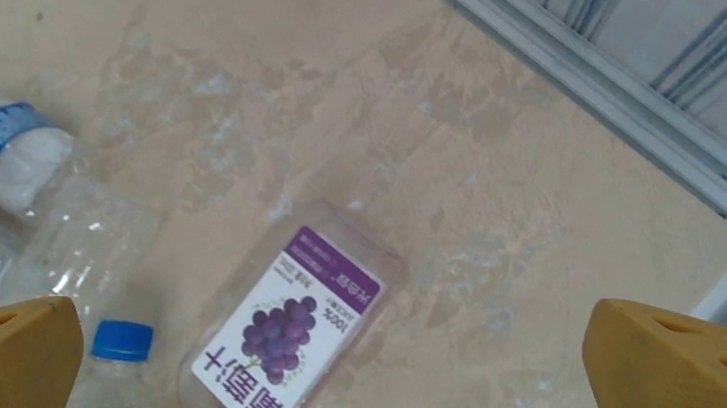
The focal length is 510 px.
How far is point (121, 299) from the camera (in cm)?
31.6
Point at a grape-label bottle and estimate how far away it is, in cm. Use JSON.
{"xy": [307, 300], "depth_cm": 25.7}
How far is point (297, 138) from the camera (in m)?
0.33
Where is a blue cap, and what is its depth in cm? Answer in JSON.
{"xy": [123, 341], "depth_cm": 26.9}
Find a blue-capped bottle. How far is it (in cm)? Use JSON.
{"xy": [5, 148], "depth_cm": 31.2}
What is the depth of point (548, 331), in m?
0.27
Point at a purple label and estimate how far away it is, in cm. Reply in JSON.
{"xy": [347, 281], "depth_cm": 25.5}
